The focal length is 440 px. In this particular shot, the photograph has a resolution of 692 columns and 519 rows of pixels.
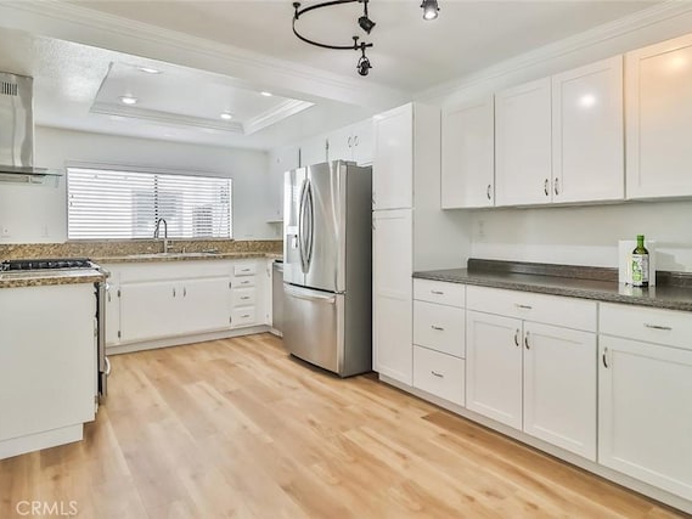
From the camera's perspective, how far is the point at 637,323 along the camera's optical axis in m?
1.96

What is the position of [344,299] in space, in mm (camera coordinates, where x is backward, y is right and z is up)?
(-3517, -12, -323)

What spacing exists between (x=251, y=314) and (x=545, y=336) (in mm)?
3375

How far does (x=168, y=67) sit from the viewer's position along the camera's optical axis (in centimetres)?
277

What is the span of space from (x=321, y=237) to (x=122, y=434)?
197cm

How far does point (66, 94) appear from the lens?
10.9ft

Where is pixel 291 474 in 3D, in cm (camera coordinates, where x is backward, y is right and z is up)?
(-211, -27, -104)

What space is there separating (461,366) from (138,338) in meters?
3.12

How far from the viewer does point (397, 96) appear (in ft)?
12.3

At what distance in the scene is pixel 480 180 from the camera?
3.04 meters

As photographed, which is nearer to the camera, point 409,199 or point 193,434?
point 193,434

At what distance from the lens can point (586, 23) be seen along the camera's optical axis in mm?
2572

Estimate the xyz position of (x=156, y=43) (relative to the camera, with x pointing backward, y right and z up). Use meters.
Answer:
(-2.61, -1.15, 1.31)

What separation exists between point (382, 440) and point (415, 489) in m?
0.48

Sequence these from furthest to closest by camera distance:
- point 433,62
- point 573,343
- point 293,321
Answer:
point 293,321 → point 433,62 → point 573,343

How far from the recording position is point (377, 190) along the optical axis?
11.1 ft

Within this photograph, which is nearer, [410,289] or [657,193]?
[657,193]

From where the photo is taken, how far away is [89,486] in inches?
77.6

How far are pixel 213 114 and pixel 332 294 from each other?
2.33m

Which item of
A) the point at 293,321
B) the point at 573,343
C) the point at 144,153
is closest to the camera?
the point at 573,343

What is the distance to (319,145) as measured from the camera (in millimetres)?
4727

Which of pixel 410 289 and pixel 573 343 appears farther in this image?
pixel 410 289

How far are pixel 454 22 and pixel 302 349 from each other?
8.98 ft
